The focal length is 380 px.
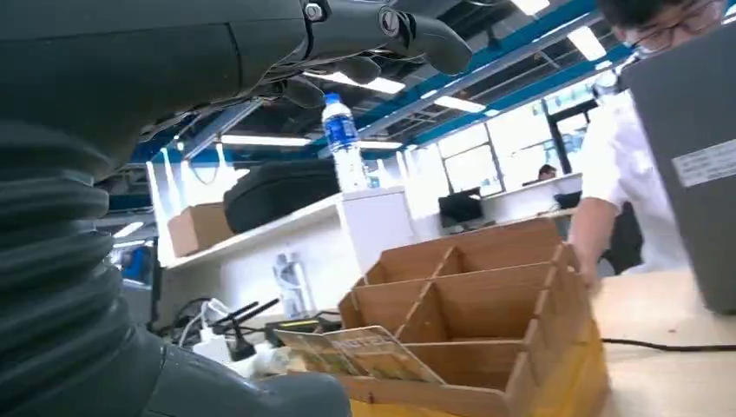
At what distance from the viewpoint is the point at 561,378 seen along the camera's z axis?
0.756ft

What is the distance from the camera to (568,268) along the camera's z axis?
27.2cm

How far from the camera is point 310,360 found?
28.2 centimetres

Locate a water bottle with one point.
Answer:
(345, 143)

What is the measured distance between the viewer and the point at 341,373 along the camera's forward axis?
27.1 centimetres

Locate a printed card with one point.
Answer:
[368, 352]

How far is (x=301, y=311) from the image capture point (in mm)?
1042
